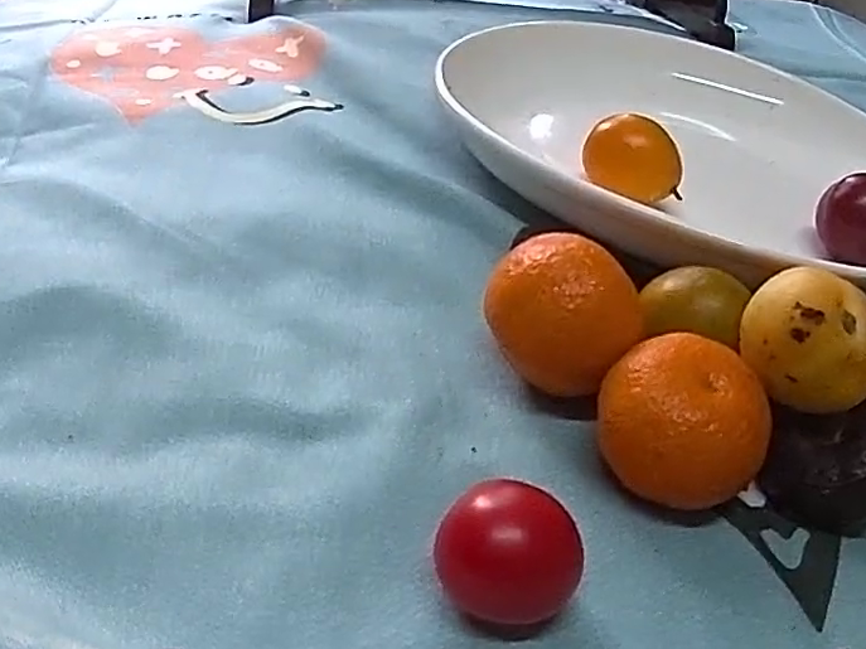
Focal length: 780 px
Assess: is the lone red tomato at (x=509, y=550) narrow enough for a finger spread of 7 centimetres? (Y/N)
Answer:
Y.
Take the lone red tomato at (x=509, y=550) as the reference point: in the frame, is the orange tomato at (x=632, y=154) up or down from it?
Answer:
Up.
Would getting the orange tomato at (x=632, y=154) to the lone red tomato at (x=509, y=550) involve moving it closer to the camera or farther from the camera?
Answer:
Closer.
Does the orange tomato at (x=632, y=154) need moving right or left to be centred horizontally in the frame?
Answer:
Left.
